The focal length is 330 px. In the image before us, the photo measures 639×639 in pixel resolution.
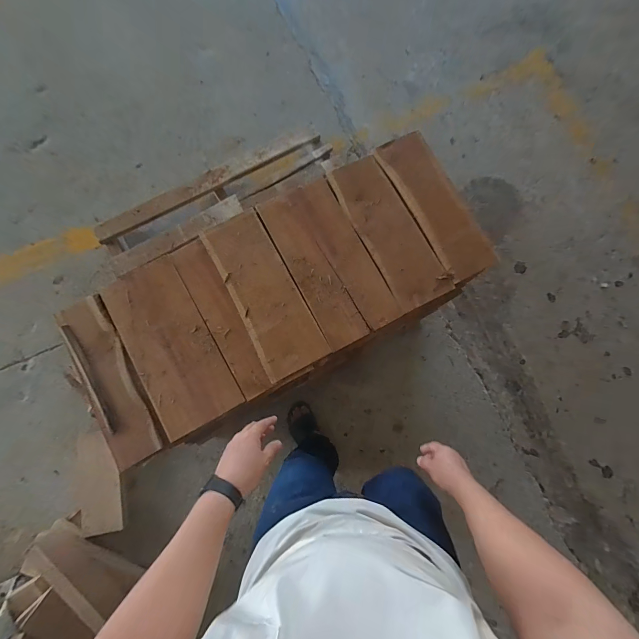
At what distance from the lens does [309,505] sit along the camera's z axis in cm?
58.3

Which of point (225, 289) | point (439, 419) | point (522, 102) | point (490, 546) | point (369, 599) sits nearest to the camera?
point (369, 599)

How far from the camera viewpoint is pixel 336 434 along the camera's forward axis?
1.28 meters

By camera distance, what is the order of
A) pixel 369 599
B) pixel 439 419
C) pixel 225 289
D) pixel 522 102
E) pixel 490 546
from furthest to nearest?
pixel 522 102, pixel 439 419, pixel 225 289, pixel 490 546, pixel 369 599

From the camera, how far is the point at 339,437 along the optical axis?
1.28 metres

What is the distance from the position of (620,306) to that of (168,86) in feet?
7.79

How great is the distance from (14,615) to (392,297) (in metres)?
1.65

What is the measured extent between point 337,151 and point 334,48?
0.77 metres

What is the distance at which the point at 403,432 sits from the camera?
4.438 ft

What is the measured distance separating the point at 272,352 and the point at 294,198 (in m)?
0.47

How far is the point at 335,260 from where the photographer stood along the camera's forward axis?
3.177 feet

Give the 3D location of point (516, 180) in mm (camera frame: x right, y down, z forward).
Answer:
(988, -700, 1639)

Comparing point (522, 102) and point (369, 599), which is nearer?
point (369, 599)

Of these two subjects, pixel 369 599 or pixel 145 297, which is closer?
pixel 369 599

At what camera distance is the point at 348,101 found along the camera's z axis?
173.2 centimetres

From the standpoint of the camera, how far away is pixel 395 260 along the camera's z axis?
0.98 meters

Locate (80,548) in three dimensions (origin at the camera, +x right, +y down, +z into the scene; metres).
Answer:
(-0.885, 0.848, 1.207)

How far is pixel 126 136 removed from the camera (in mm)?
1542

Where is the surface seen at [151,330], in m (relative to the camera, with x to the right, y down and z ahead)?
(-0.487, 0.032, 0.943)

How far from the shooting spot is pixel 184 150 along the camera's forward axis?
156.3cm

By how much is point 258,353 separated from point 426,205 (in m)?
0.69

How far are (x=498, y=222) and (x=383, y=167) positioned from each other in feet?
2.81

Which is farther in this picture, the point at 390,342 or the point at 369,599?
the point at 390,342
